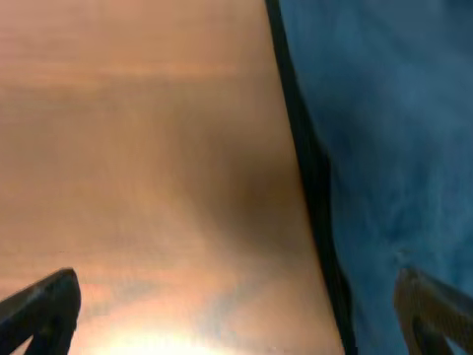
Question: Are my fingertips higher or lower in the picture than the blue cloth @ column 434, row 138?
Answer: lower

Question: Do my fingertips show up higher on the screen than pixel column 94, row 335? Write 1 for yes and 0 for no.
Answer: 1

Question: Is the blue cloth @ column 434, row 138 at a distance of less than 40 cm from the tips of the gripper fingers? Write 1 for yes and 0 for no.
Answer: 1

